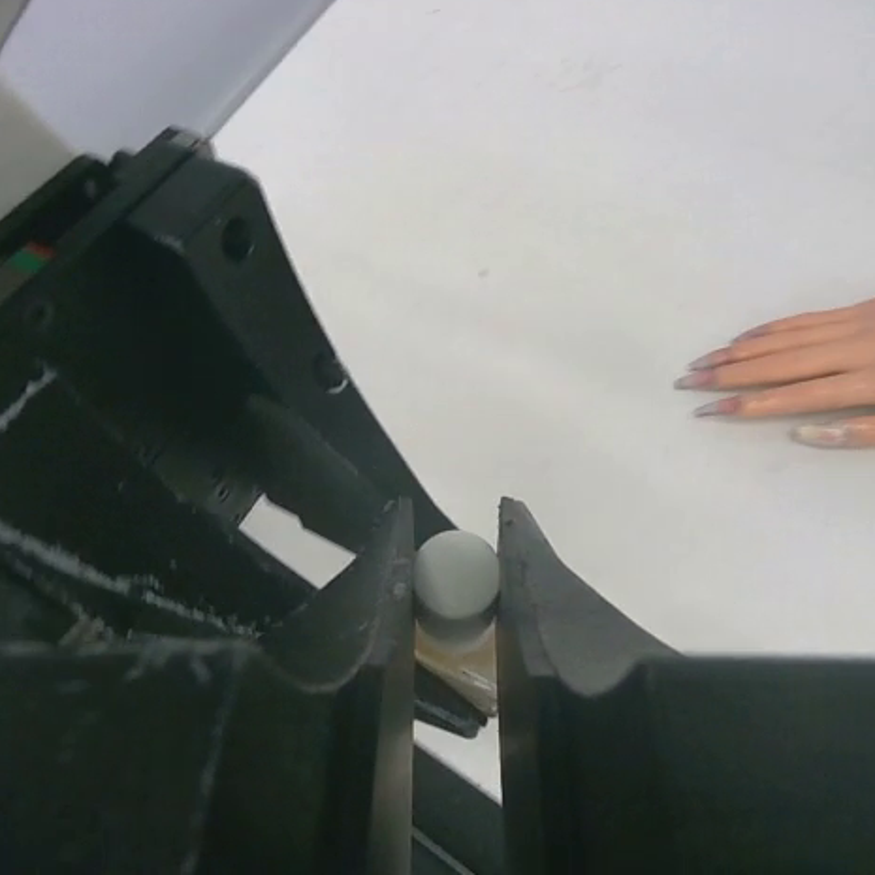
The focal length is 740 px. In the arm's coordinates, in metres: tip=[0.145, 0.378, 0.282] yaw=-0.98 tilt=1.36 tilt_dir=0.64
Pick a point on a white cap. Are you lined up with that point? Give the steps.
White cap: pixel (460, 578)
Where the gripper would land if lowered vertically: (566, 692)
Offset right in the picture ≈ 0.005 m (measured in the arm's xy plane; from this camera angle, the point appears left of the landing spot)
Offset up in the picture ≈ -0.019 m (measured in the arm's xy plane; from this camera angle, the point appears above the landing spot)
Picture right, in the arm's axes = (cos(yaw), sin(yaw)) = (cos(-0.98), sin(-0.98)) = (0.557, -0.830)
Picture up, in the arm's axes = (-sin(yaw), cos(yaw)) = (0.830, 0.557)
Move = offset right × picture right + offset up × picture up = 0.005 × (0.557, -0.830) + (-0.019) × (0.830, 0.557) = (-0.013, -0.015) m
Target = tip + move = (0.145, 0.378) + (-0.013, -0.015) = (0.132, 0.363) m
Length of the move = √((-0.013)² + (-0.015)²) = 0.01985 m
Lined up (within 0.02 m)? 0.01985 < 0.02, so yes
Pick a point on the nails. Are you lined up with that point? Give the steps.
Nails: pixel (721, 405)
Where the gripper would land if lowered vertically: (566, 692)
Offset right in the picture ≈ 0.097 m
Offset up in the picture ≈ 0.150 m
Picture right, in the arm's axes = (cos(yaw), sin(yaw)) = (cos(-0.98), sin(-0.98)) = (0.557, -0.830)
Picture up, in the arm's axes = (-sin(yaw), cos(yaw)) = (0.830, 0.557)
Move = offset right × picture right + offset up × picture up = 0.097 × (0.557, -0.830) + 0.150 × (0.830, 0.557) = (0.179, 0.003) m
Target = tip + move = (0.145, 0.378) + (0.179, 0.003) = (0.324, 0.381) m
Length of the move = √(0.179² + 0.003²) = 0.179 m
Lined up (within 0.02 m)? 0.179 ≥ 0.02, so no
